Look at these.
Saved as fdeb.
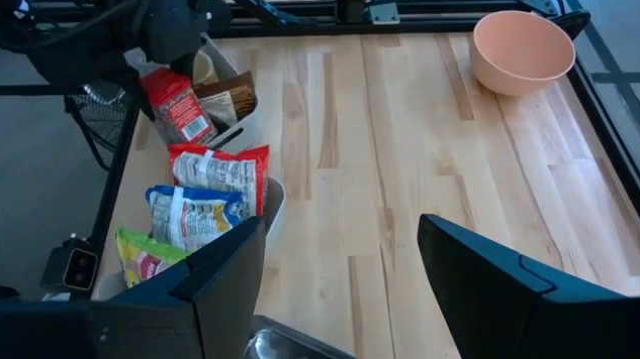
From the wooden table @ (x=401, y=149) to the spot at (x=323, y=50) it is 24.0 centimetres.
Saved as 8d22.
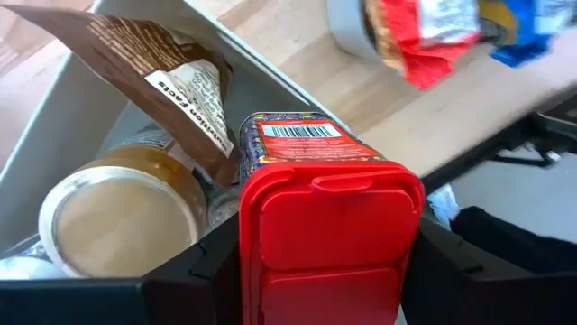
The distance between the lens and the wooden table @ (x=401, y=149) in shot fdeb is 49.8 centimetres.
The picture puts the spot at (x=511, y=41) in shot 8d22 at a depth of 12.6 centimetres.
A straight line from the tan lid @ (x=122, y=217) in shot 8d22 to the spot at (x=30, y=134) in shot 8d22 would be 5.5 centimetres long.
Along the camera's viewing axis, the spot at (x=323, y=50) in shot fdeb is 59.2 centimetres out.
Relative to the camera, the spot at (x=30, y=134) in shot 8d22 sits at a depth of 12.1 centimetres.
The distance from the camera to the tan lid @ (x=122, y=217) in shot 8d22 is 11.3 centimetres.
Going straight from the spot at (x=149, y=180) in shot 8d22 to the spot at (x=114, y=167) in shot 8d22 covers 1.3 centimetres.
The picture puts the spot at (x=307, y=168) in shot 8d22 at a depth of 6.8 centimetres.
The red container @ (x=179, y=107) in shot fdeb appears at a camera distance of 36.2 centimetres.
